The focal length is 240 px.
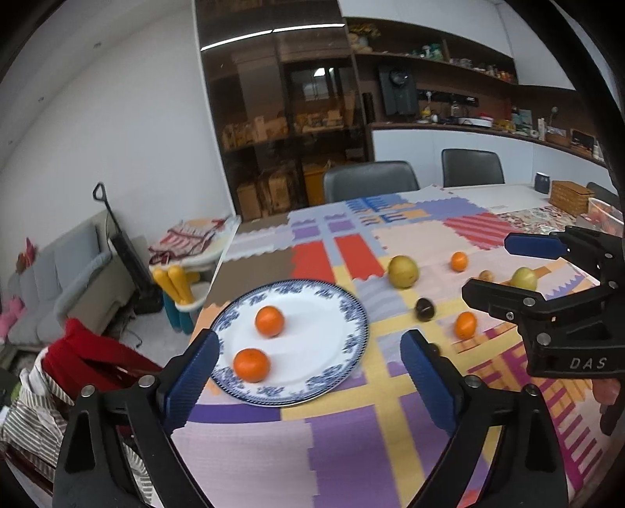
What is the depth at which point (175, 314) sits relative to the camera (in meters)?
1.33

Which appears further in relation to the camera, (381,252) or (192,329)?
(192,329)

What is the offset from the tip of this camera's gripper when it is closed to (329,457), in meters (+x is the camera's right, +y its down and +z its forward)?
(0.018, 0.136, 0.033)

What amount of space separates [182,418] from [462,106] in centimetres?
211.2

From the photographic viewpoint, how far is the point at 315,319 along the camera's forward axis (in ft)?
1.05

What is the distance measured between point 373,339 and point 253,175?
4.339 ft

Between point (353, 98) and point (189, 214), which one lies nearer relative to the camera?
point (353, 98)

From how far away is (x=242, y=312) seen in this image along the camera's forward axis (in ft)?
1.15

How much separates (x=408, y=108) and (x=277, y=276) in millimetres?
1594

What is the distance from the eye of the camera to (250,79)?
994 mm

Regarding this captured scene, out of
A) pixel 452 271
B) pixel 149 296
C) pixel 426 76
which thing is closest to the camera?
pixel 452 271

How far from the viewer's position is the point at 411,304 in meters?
0.31

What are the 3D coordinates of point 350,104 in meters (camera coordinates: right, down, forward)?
(0.231, -0.913, 1.121)

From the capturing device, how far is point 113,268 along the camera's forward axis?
1437mm

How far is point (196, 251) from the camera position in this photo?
1.23 m

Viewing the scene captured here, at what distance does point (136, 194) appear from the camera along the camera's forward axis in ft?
4.68

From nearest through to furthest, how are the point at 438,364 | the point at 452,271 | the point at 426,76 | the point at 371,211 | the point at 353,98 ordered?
1. the point at 438,364
2. the point at 452,271
3. the point at 371,211
4. the point at 353,98
5. the point at 426,76

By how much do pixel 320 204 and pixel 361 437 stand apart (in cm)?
130.3

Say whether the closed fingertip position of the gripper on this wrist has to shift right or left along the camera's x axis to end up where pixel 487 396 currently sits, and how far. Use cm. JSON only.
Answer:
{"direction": "right", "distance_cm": 6.1}

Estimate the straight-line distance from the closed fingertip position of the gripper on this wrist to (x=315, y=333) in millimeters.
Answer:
175

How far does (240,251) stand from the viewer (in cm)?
55.9

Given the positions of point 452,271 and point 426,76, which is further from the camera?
point 426,76

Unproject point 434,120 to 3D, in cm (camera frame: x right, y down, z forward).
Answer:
(86.1, -100.2, 127.0)

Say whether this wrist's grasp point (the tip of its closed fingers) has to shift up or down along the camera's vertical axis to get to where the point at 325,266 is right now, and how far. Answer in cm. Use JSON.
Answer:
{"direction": "up", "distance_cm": 3.3}

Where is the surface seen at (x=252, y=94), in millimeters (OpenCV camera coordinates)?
(-316, -944, 1054)

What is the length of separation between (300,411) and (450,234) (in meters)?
0.46

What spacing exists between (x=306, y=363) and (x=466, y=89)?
7.485 feet
